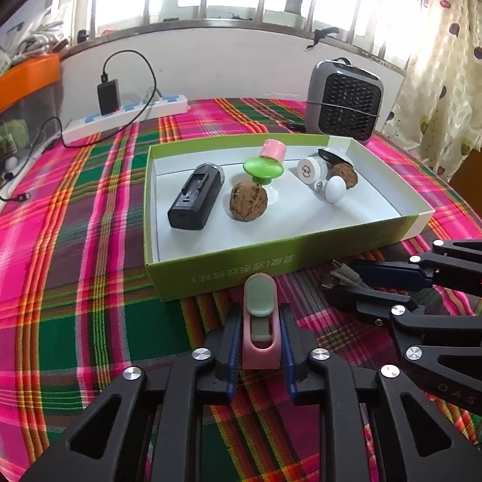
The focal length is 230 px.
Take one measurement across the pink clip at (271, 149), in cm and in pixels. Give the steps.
Actual span ≈ 2.1 cm
Edge pixels: (262, 146), (285, 154)
Span in pixels = √((285 - 262)² + (154 - 146)²) = 24 px
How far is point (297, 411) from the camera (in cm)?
9.5
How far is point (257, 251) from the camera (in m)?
0.116
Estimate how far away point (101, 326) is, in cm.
10.9
